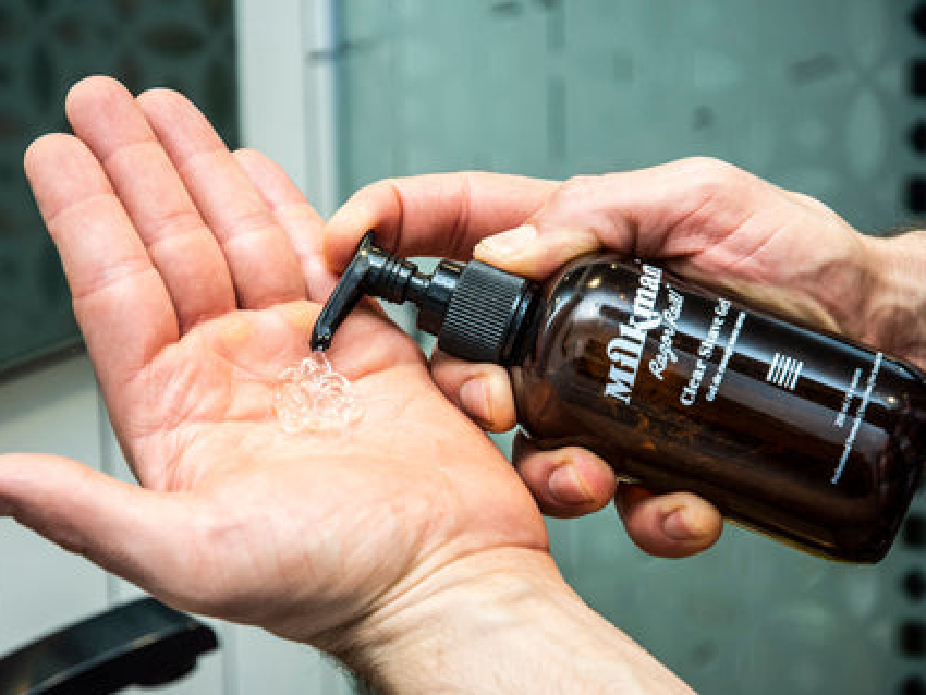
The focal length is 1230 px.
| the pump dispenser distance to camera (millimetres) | 331 |
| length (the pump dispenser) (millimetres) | 165 |
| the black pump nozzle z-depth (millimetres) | 361 |
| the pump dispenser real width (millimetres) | 56 |
